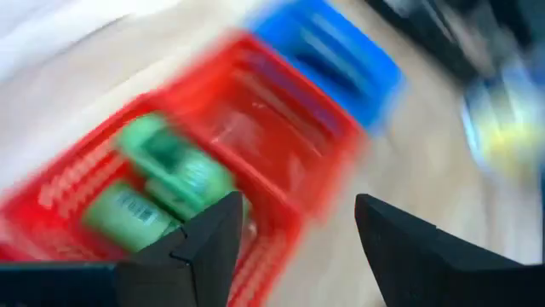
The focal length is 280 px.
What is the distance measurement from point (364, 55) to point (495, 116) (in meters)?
0.316

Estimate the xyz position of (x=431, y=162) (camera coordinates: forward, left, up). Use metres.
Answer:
(0.421, -0.240, -0.009)

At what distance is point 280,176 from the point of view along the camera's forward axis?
0.970 feet

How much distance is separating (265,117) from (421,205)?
0.250 m

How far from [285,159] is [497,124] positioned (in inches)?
15.88

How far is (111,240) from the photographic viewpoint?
0.196m

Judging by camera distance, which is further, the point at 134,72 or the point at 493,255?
the point at 134,72

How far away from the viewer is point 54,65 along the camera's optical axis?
0.793 feet

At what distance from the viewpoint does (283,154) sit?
12.14 inches

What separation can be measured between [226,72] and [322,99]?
0.098m

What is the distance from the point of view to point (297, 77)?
0.273 metres

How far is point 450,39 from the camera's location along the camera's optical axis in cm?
45.6

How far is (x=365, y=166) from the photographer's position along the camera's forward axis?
0.360m

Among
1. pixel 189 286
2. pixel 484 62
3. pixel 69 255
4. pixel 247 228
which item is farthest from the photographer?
pixel 484 62

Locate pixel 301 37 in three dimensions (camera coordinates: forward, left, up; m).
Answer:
(0.344, -0.034, 0.148)

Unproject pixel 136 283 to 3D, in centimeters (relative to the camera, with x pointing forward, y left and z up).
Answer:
(3.9, 2.0, -1.8)

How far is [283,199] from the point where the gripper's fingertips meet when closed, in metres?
0.114

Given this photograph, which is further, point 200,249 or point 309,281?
point 309,281

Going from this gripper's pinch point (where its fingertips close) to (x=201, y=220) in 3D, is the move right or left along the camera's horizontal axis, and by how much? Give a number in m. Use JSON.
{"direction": "left", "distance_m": 0.031}

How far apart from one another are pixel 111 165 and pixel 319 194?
0.588ft

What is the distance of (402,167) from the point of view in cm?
38.9

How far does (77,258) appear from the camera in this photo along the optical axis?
0.181m

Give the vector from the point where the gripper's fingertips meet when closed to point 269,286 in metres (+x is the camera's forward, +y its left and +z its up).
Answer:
(0.083, 0.014, -0.072)

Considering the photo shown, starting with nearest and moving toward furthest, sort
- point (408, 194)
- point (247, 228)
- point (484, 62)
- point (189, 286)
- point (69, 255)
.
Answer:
point (189, 286), point (69, 255), point (247, 228), point (408, 194), point (484, 62)

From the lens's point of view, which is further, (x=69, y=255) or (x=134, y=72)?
(x=134, y=72)

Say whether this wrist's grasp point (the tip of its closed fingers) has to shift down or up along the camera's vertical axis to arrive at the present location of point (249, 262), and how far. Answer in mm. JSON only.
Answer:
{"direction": "down", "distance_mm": 69}

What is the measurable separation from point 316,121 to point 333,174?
5.8 centimetres
